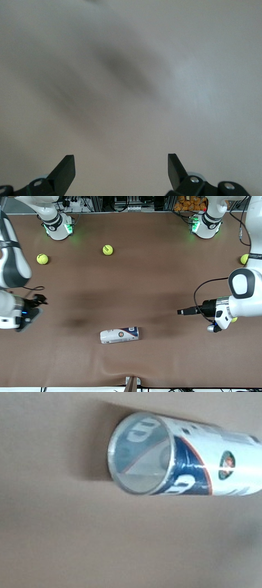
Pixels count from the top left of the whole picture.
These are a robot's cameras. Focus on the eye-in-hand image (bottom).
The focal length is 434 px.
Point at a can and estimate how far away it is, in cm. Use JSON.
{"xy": [190, 457], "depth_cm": 39.5}
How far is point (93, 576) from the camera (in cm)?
48.3
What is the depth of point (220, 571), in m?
0.679
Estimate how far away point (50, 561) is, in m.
0.432
